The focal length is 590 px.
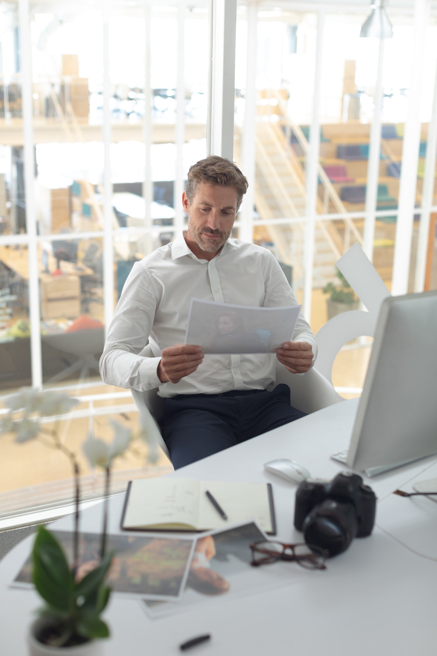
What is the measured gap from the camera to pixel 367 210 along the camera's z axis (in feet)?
21.7

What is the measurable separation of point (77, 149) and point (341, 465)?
383 cm

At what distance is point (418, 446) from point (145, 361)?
2.91 feet

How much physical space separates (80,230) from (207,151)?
7.16ft

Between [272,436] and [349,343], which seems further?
[349,343]

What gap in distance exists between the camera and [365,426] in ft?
3.63

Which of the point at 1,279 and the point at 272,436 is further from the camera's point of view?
the point at 1,279

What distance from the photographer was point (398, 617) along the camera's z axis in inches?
36.2

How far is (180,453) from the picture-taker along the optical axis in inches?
67.3

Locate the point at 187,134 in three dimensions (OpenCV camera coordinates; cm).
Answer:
(-28, -169, 518)

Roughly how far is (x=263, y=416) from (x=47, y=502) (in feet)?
4.02

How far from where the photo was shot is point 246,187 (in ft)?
6.95

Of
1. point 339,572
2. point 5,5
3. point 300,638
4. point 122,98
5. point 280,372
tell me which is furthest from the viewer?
point 122,98

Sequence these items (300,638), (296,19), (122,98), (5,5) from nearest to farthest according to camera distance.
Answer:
(300,638) < (5,5) < (122,98) < (296,19)

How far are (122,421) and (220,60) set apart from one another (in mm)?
2195

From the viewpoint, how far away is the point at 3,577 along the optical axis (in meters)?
0.95

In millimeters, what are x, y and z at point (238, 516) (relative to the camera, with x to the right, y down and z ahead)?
(38, 364, 1144)

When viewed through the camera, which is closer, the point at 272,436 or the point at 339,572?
the point at 339,572

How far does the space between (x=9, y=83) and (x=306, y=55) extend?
312cm

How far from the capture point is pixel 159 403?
6.67 feet

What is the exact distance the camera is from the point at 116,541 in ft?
3.42

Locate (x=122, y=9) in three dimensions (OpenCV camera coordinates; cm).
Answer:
(-72, -241, 448)

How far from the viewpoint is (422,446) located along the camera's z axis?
1.22 meters
